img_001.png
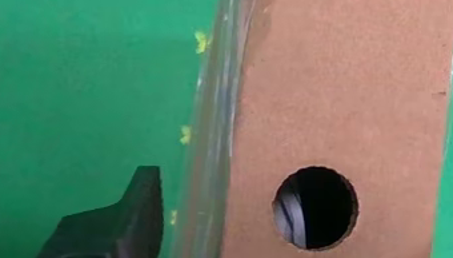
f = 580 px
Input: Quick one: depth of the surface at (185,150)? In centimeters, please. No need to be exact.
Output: 40 cm
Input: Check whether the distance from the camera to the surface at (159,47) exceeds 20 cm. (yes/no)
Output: yes
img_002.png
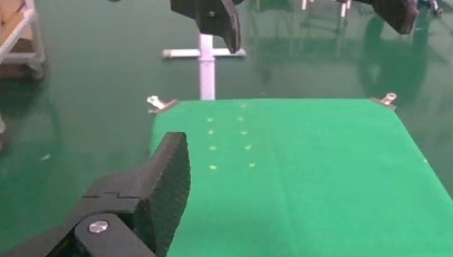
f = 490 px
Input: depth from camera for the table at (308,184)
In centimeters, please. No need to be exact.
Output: 97 cm
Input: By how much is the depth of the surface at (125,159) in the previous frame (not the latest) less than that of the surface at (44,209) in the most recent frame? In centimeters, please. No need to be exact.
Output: 152 cm
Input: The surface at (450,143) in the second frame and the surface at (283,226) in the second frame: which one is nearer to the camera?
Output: the surface at (283,226) in the second frame
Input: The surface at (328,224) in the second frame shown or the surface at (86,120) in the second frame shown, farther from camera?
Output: the surface at (86,120) in the second frame shown
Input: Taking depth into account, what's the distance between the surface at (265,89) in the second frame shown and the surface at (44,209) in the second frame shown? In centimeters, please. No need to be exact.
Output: 136 cm
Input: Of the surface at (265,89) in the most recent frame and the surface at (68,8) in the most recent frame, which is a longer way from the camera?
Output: the surface at (68,8) in the most recent frame
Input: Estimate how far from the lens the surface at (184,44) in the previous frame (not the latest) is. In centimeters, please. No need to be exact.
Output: 40 cm
